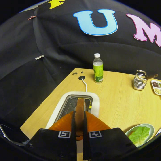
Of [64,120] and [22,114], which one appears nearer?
[64,120]

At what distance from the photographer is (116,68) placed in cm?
55.9

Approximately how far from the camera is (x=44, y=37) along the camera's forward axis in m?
0.578

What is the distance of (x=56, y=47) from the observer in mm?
641

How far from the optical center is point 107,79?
1.621ft

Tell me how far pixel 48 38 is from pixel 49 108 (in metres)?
0.735

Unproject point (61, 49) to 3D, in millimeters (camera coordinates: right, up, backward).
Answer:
(-185, 348, -641)

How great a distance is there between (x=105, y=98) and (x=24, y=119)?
89.6cm

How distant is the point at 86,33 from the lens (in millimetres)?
452

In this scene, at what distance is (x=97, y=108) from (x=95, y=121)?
7.5 cm

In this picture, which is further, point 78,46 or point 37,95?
point 37,95

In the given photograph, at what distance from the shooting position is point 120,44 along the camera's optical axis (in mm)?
411

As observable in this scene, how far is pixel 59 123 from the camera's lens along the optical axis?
0.090m

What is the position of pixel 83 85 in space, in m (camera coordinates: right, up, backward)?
(0.018, -0.041, -0.478)

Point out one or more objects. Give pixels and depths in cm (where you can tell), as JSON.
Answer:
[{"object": "greens", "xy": [140, 134]}, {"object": "bread slice", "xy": [80, 109]}, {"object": "toaster", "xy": [95, 100], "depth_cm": 19.0}]

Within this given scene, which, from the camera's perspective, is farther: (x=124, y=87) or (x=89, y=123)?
(x=124, y=87)

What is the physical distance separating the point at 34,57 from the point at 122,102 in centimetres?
86.9

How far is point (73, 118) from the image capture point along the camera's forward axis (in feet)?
0.341
